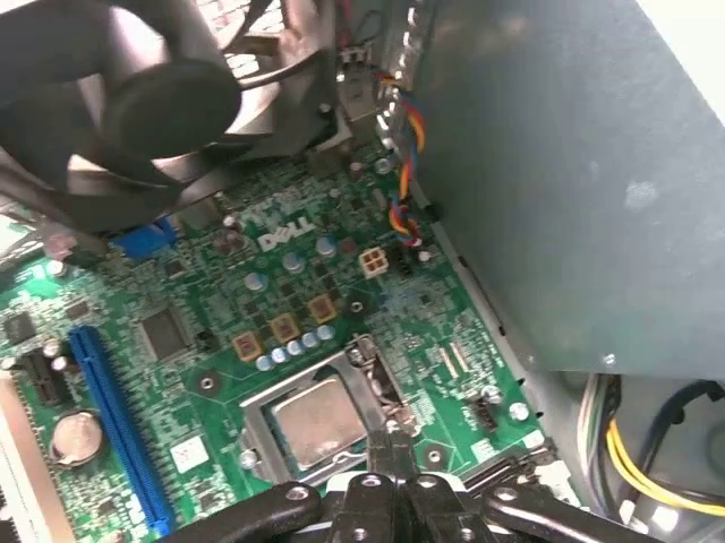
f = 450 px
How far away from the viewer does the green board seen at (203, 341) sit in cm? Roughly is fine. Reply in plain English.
The green board seen at (203, 341) sits about 20 centimetres away.
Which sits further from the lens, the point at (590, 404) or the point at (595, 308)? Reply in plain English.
It's the point at (590, 404).
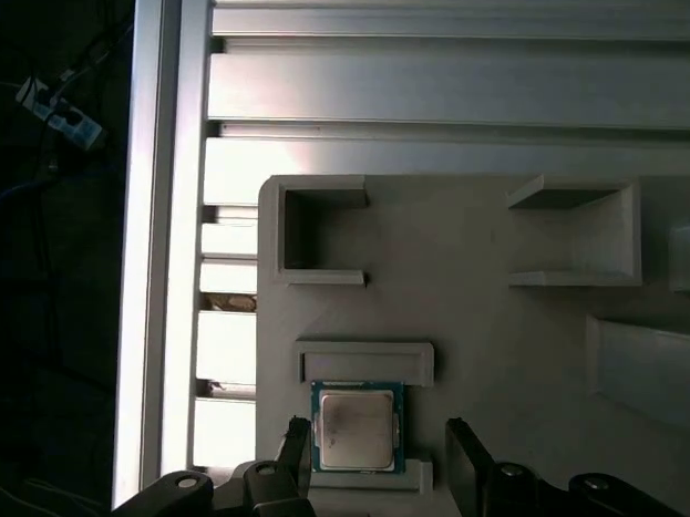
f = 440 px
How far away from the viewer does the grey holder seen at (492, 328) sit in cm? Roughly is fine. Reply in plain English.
The grey holder seen at (492, 328) sits about 19 centimetres away.
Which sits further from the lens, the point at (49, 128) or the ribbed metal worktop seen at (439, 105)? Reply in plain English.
It's the point at (49, 128).
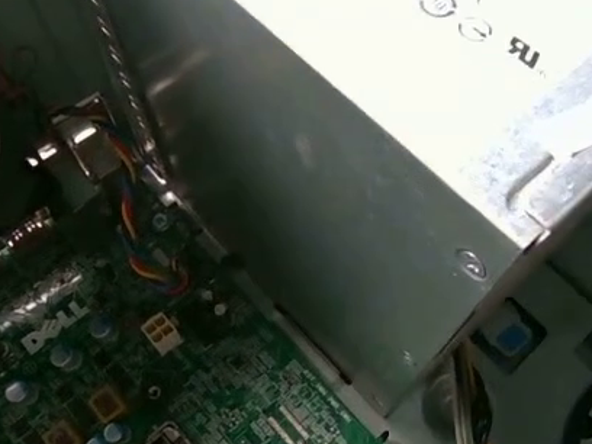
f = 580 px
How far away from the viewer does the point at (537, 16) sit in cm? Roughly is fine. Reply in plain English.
The point at (537, 16) sits about 10 centimetres away.
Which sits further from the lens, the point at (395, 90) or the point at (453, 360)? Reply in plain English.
It's the point at (453, 360).
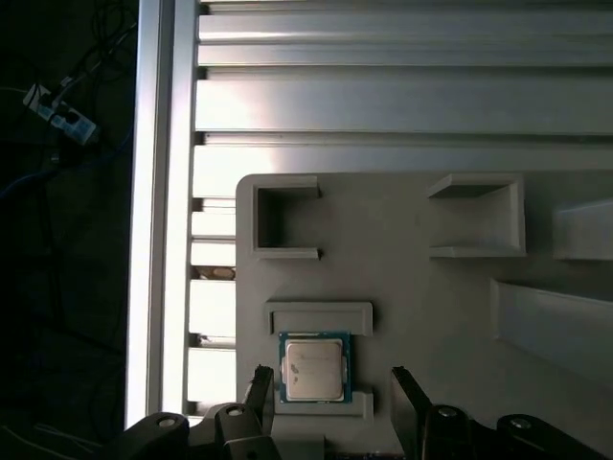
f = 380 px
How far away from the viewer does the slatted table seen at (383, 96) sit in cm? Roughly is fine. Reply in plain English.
The slatted table seen at (383, 96) sits about 22 centimetres away.
